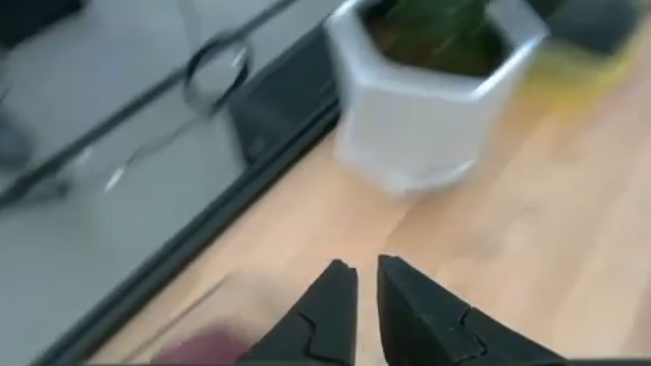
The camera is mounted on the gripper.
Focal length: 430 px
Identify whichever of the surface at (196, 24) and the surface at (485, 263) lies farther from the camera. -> surface at (196, 24)
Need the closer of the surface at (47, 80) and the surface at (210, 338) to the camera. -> surface at (210, 338)
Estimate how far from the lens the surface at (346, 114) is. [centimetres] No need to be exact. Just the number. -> 35
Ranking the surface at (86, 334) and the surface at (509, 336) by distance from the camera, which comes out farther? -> surface at (86, 334)
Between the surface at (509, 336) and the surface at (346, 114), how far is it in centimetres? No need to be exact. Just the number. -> 30
